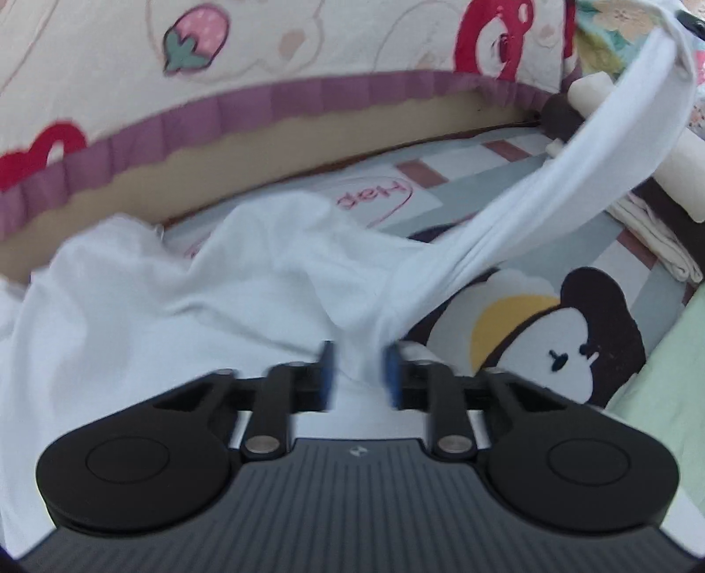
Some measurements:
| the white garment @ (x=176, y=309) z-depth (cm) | 23.0 |
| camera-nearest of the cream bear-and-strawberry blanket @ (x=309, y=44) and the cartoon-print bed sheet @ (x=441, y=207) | cream bear-and-strawberry blanket |
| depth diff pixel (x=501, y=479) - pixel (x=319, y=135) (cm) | -31.4 |
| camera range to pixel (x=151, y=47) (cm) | 19.6 |
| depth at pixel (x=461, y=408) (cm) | 7.6 |
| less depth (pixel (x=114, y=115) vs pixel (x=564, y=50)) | pixel (x=114, y=115) |
